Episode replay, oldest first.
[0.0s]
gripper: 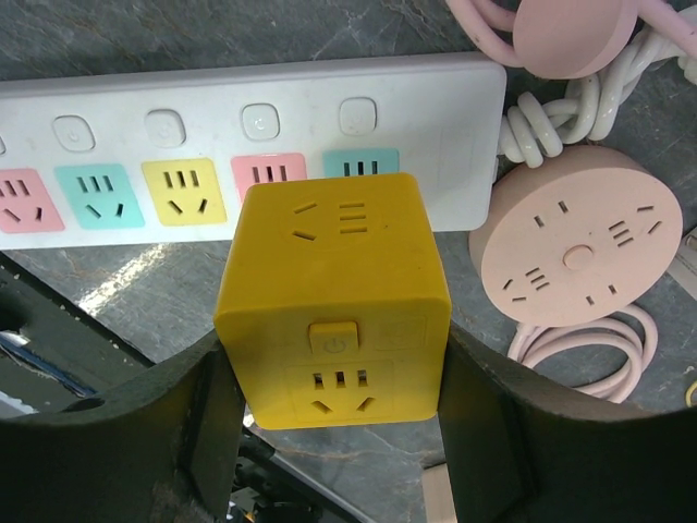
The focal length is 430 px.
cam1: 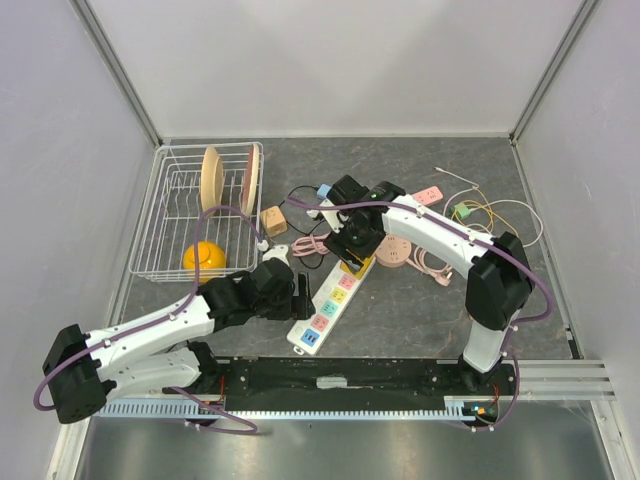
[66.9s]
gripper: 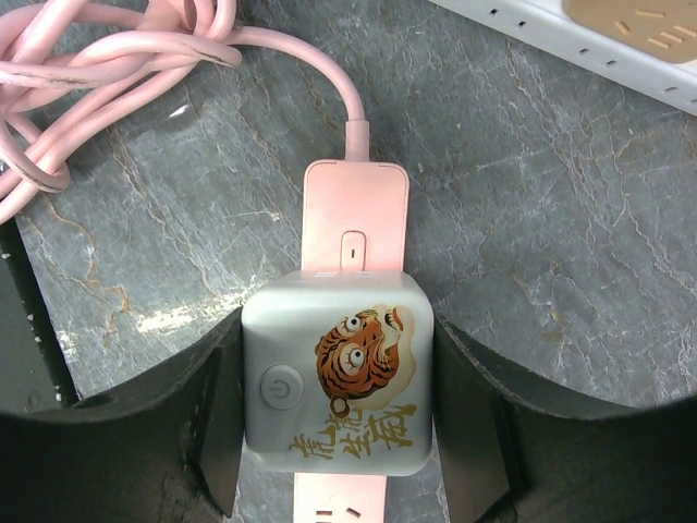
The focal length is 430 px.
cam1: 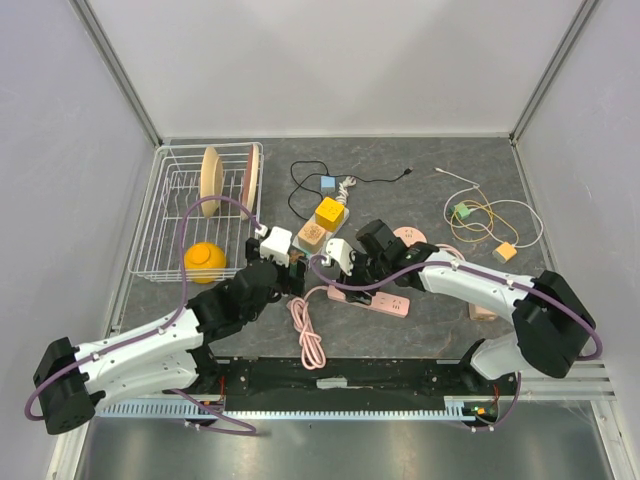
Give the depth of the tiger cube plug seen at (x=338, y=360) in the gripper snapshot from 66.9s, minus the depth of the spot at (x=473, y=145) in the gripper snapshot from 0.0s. -6.3 cm
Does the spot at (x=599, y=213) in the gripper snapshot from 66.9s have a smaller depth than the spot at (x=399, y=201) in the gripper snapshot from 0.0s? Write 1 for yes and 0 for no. 0
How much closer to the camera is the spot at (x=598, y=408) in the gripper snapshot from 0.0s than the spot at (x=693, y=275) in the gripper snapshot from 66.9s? 14.5 cm
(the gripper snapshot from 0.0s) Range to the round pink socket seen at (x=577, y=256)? About 22.0 cm
